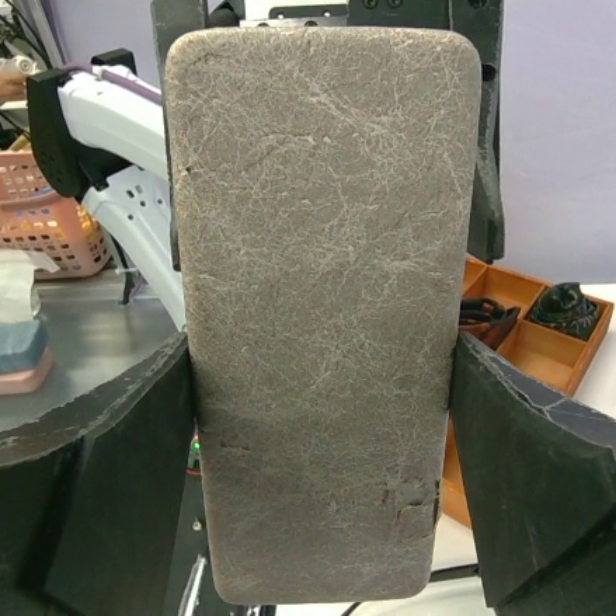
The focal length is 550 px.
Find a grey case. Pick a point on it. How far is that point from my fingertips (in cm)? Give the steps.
Where the fingertips would meet: at (325, 343), depth ≈ 14.9 cm
Grey case: at (324, 142), depth ≈ 11.1 cm
Forward = object depth − fingertip depth = 11.1 − 14.9 = -3.8 cm
Right of the fingertips ≈ 0.0 cm
Down from the fingertips ≈ -4.5 cm
Total distance = √(forward² + right² + down²) = √((-3.8)² + 0.0² + (-4.5)²) = 5.9 cm
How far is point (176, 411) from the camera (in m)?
0.12
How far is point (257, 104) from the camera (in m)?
0.11
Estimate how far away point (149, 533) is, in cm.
10.1
